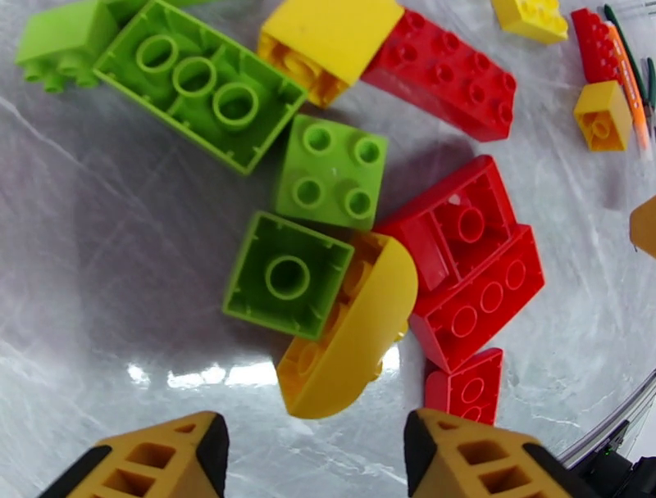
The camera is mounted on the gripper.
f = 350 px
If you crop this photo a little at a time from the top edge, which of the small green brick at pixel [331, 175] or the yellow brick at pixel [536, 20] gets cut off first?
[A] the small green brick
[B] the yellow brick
[B]
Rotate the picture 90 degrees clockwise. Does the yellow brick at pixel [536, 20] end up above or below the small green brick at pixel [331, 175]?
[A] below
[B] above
[A]
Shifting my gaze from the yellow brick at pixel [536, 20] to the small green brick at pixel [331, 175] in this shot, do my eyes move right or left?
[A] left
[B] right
[A]
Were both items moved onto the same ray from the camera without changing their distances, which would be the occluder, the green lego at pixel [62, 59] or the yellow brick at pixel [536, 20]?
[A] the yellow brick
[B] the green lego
[B]
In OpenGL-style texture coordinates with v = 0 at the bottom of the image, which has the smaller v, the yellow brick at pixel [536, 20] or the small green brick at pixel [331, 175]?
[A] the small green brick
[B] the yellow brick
[A]
